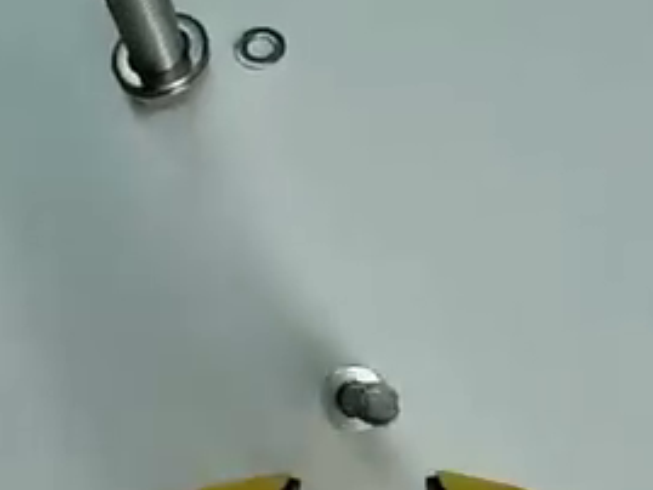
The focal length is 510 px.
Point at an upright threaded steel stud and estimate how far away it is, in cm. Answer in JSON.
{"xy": [144, 18], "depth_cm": 14.0}
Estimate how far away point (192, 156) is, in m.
0.181
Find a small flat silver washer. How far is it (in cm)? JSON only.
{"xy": [263, 47], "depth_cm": 19.3}
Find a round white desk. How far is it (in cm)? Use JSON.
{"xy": [622, 156], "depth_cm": 19.0}
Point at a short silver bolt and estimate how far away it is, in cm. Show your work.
Location: (362, 394)
Opposite edges: (328, 395), (399, 395)
Apparent size = 399 - 328 = 71 px
Physical size ≈ 2.3 cm
Distance from the camera = focal length · physical size / apparent size = 510 · 2.3 / 71 = 16.5 cm
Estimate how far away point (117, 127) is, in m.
0.182
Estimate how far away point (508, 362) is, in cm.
16.8
